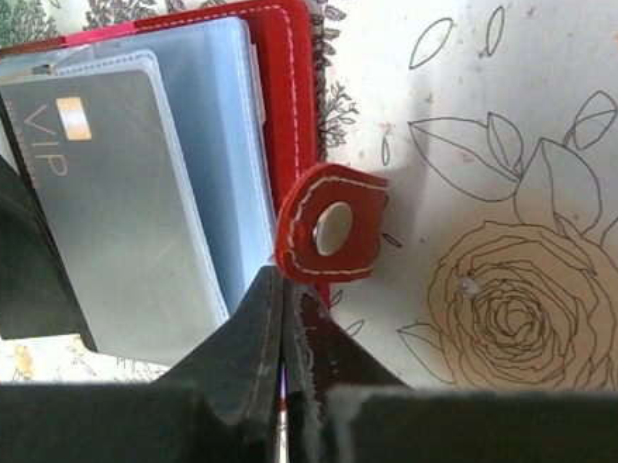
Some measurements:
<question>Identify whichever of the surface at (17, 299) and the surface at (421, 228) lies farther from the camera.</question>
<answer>The surface at (17, 299)</answer>
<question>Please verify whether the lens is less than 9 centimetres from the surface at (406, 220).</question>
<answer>Nope</answer>
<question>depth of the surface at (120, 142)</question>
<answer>14.7 centimetres</answer>
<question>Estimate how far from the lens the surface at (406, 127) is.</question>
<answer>12.8 centimetres</answer>
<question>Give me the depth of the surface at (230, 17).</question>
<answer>13.6 centimetres</answer>
